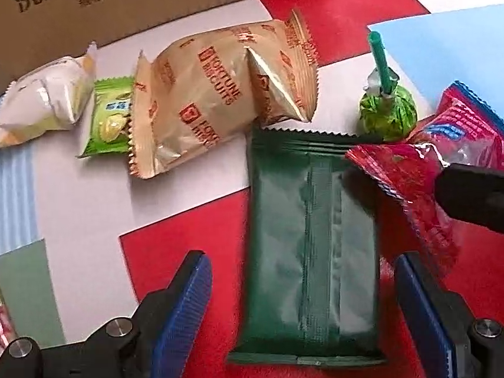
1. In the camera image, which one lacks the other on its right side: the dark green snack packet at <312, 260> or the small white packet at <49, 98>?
the dark green snack packet
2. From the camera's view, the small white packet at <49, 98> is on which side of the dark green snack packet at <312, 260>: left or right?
left
